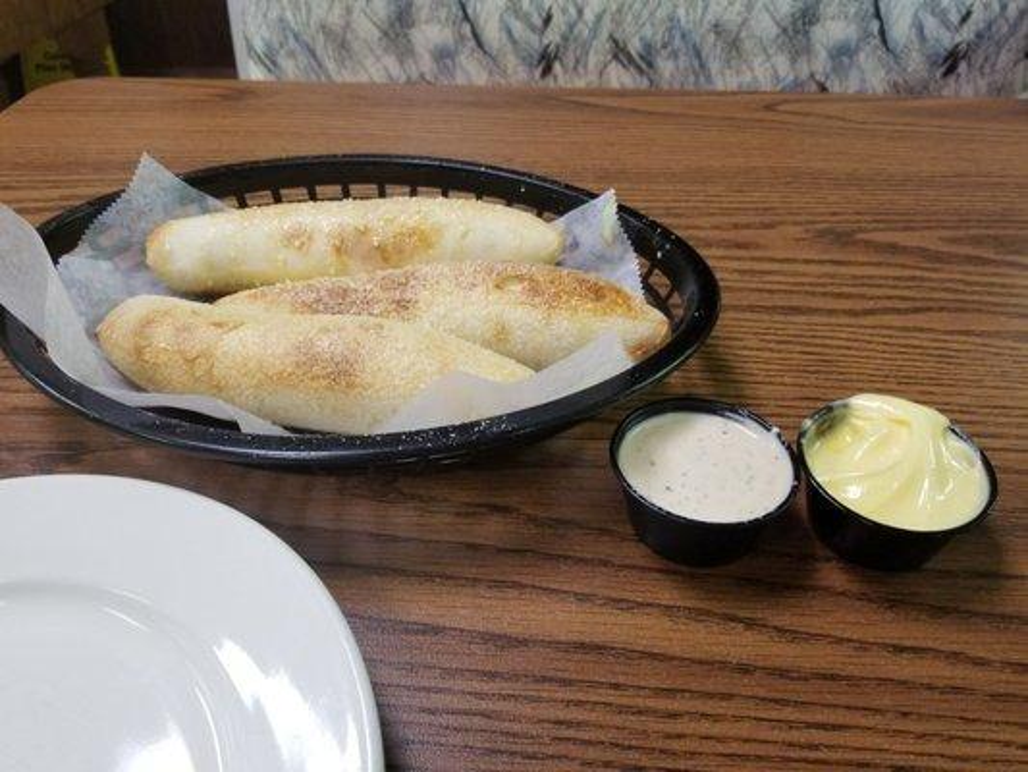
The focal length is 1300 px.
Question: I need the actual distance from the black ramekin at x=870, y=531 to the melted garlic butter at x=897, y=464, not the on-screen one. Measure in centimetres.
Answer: about 2.6 centimetres

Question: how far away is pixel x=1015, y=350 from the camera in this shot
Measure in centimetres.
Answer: about 53.7 centimetres

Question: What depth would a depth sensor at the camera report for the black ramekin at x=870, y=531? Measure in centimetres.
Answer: about 40.9 centimetres

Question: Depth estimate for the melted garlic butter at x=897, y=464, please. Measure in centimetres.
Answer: about 42.0 centimetres

